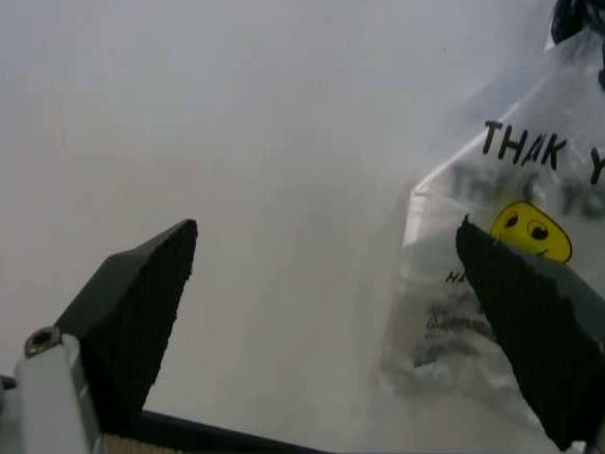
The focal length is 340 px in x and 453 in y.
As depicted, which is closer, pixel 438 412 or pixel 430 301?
pixel 430 301

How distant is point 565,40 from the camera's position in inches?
15.17

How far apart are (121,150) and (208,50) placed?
0.163 meters

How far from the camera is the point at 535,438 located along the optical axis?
0.534 meters

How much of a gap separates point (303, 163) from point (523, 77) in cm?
27.6

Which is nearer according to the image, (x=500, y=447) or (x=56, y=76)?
(x=56, y=76)

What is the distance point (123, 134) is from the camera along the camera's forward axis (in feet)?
1.490

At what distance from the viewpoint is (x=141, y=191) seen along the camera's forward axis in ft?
1.551

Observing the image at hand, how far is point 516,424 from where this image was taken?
0.526 m

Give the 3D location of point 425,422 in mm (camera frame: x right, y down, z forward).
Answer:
(197, 235, 538)

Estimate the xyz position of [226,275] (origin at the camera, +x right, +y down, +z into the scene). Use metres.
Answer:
(-0.112, 0.053, 0.496)

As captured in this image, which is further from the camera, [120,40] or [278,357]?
[278,357]

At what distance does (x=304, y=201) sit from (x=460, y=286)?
0.220 metres

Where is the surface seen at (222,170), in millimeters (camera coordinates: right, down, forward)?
(-109, -58, 458)

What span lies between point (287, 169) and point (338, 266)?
0.126 meters

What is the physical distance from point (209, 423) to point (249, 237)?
26.7 cm

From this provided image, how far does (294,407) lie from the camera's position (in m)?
0.547

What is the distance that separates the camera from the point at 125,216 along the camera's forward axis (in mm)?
484

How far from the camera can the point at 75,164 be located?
18.47 inches

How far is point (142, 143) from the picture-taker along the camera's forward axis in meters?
0.456

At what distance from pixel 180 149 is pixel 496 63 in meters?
0.406
